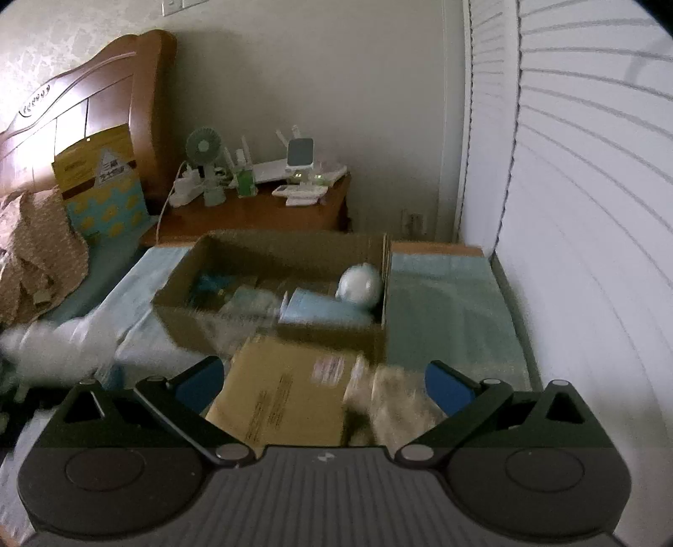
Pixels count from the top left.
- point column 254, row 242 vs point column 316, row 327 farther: point column 254, row 242
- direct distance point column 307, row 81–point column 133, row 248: 66cm
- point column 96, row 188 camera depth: 65cm
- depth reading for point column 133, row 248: 70cm
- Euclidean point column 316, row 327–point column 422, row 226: 82cm
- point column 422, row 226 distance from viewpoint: 97cm
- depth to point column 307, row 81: 74cm
